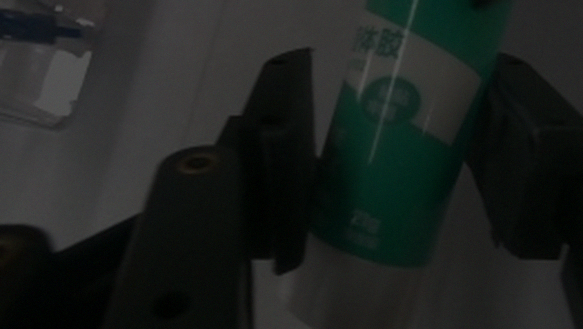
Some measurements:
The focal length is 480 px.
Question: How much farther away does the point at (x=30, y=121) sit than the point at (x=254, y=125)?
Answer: The point at (x=30, y=121) is farther by 13.9 cm.

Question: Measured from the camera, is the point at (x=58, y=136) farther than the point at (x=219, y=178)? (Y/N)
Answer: Y

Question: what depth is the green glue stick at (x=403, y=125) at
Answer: The green glue stick at (x=403, y=125) sits about 7.0 cm away.

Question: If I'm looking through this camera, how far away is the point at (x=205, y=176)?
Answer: The camera is 6.6 cm from the point at (x=205, y=176).

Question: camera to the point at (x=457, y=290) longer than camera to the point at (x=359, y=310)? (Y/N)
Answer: Y

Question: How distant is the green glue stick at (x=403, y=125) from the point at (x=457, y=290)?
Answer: roughly 7.2 cm

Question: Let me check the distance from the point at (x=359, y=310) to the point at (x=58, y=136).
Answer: Roughly 16.6 cm in a straight line.

